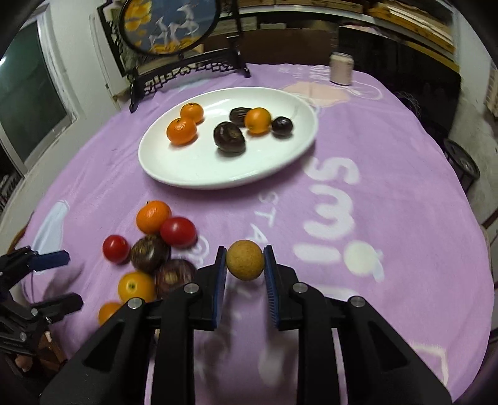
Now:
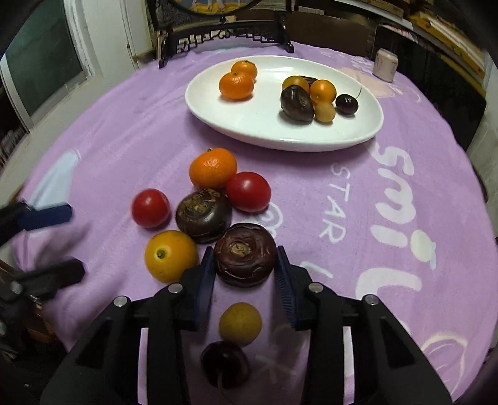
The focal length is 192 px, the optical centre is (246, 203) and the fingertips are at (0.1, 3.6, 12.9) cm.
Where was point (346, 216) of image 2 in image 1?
[268, 240]
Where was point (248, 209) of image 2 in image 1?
[180, 245]
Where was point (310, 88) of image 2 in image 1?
[244, 119]
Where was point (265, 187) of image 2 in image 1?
[189, 227]
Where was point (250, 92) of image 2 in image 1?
[194, 134]
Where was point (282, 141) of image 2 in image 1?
[210, 182]
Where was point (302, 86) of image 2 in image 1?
[231, 121]
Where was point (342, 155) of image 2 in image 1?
[273, 180]
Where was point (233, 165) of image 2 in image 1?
[165, 213]
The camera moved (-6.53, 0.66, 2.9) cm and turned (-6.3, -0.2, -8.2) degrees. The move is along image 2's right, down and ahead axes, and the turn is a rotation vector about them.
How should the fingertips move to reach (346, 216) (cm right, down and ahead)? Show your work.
Same point in image 1: (268, 240)
Lens distortion: too large to triangulate
Depth ≈ 14.1 cm
Right of the camera ≈ 8.1 cm
Down from the camera ≈ 1.0 cm
From the fingertips = (right, down, depth) - fingertips = (8.1, 1.0, 14.1) - (0.1, 3.6, 12.9) = (8.0, -2.6, 1.2) cm
Would the fingertips close on that exact spot? no
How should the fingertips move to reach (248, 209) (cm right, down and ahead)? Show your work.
Same point in image 1: (180, 245)
Lens distortion: too large to triangulate
Depth ≈ 13.6 cm
Right of the camera = (x - centre x) * depth / focal length = (248 - 246) * 13.6 / 192 = 0.1 cm
Down from the camera = (y - centre y) * depth / focal length = (209 - 203) * 13.6 / 192 = 0.4 cm
From the fingertips = (right, down, depth) - fingertips = (0.1, 0.4, 13.6) - (0.1, 3.6, 12.9) = (0.0, -3.2, 0.7) cm
Would the fingertips close on that exact spot? no
